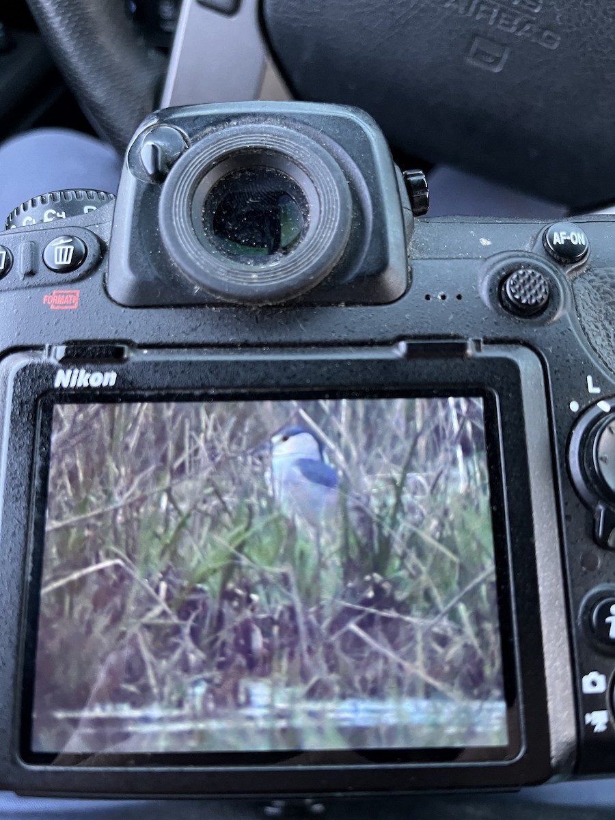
[INFO] the lcd frame width: 7 centimeters
[INFO] distance the camera lcd screen at <268, 579> to the camera button at <525, 292>: 6 centimeters
[INFO] true width of the camera lcd screen: 7 centimeters
